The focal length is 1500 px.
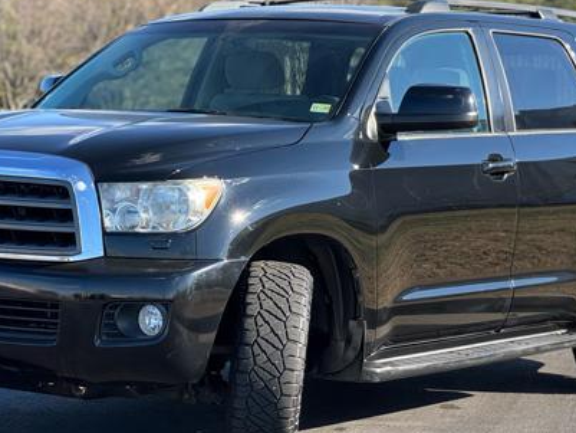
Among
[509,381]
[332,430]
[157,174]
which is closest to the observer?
[157,174]

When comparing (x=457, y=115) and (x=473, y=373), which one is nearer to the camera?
(x=457, y=115)

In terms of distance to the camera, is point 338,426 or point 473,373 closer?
point 338,426

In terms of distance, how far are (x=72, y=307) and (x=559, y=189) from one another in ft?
9.37

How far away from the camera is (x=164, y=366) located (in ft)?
18.6

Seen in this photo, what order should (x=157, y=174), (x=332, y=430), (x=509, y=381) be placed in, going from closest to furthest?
1. (x=157, y=174)
2. (x=332, y=430)
3. (x=509, y=381)

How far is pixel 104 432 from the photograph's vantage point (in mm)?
6821

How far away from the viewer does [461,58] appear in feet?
23.6

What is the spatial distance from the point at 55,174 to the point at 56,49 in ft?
154

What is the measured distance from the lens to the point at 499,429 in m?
7.10

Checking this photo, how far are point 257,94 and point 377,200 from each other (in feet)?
2.69

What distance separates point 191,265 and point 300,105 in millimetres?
1225

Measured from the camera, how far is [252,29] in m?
7.18

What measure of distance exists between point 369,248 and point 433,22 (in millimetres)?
1338

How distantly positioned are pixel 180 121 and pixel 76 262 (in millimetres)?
960

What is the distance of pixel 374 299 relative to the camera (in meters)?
6.41

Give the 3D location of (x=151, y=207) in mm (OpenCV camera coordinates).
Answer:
(-515, -33, 5660)

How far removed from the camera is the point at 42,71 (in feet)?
167

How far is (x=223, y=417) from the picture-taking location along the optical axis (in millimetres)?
6035

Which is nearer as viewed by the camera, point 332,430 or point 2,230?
point 2,230

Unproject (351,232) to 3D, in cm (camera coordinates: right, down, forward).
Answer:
(26, 7, 625)

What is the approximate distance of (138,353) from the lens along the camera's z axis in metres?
5.62

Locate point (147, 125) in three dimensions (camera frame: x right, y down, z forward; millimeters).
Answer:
(-578, -372, 6163)
